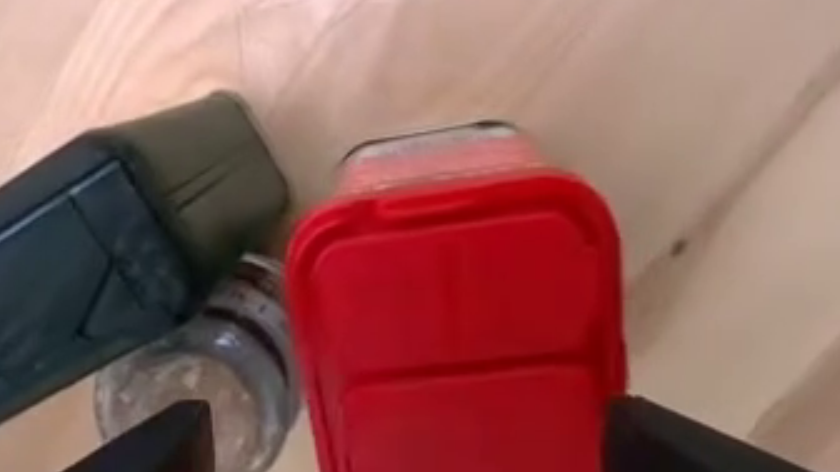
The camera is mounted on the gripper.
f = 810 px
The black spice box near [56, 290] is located 2.1 in from the end effector's fingertips.
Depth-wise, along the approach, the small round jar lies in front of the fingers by 1.5 in.
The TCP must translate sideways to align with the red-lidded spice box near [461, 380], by 0.4 in right.
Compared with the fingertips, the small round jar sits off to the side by 1.2 in left.
